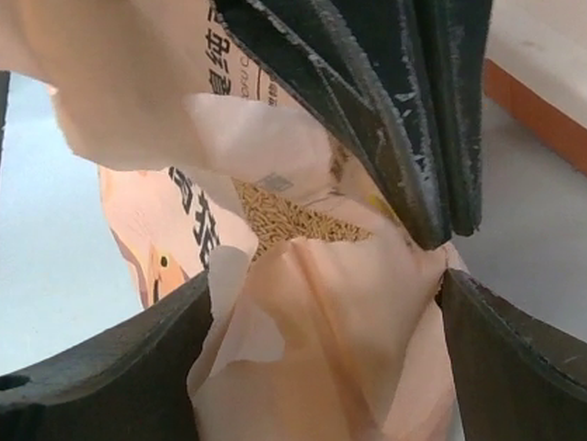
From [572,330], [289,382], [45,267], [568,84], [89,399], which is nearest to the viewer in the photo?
[89,399]

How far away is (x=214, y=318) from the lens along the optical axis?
0.438 feet

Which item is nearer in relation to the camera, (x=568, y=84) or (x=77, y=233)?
(x=568, y=84)

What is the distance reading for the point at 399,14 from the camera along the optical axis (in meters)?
0.096

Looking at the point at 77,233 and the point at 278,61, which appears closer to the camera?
the point at 278,61

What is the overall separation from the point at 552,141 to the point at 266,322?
266 mm

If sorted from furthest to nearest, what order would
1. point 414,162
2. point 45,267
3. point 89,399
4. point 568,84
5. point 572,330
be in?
point 45,267 > point 572,330 > point 568,84 > point 414,162 > point 89,399

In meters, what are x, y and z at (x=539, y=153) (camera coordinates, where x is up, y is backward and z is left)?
(0.042, -0.337, -0.156)

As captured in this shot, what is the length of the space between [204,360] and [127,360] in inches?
1.56

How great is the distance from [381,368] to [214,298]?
4.5 centimetres

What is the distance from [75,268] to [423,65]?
0.331 m

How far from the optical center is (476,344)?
0.374 ft

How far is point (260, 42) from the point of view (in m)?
0.138

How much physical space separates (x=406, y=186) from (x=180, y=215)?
0.121 metres

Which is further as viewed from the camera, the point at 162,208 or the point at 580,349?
the point at 162,208

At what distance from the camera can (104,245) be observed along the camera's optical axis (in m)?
0.384

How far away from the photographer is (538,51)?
237 millimetres

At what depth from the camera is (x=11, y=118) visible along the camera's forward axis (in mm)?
469

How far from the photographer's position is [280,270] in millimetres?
131

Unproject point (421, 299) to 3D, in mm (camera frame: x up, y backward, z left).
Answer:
(-20, -139, -33)

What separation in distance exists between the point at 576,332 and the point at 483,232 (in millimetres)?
76

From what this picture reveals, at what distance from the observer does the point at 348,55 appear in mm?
100

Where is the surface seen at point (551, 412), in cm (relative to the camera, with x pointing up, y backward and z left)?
(-2.7, -7.4, -3.6)
